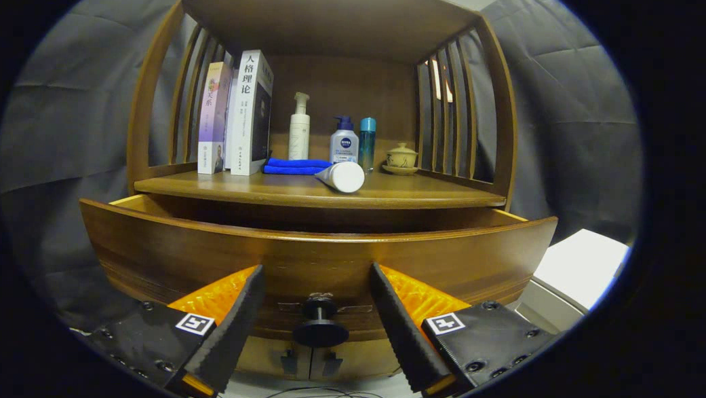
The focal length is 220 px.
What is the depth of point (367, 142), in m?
0.476
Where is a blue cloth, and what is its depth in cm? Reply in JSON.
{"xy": [303, 163], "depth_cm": 41.4}
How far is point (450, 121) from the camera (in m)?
0.419
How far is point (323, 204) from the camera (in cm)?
23.3
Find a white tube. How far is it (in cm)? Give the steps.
Location: (342, 174)
Opposite edges: (329, 185), (362, 168)
Size in pixels = sqrt((362 - 329)**2 + (185 - 168)**2) = 37 px
True size ~ 4.3 cm
Distance = focal length * true size / size in pixels = 220 * 4.3 / 37 = 25.6 cm
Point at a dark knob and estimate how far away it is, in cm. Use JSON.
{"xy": [321, 333], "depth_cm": 10.3}
